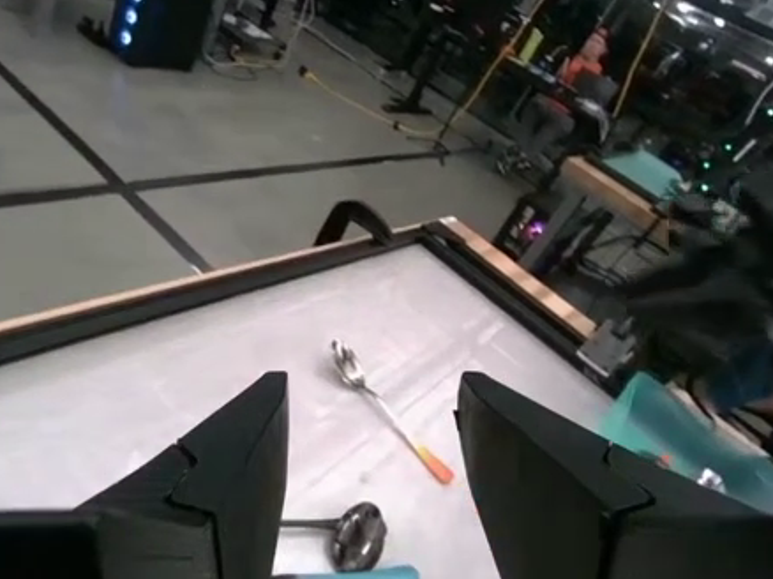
- What's the straight-line gap from fingertip to the teal-blue handle near (396, 578) in centimeters? Digits only.
= 35.0
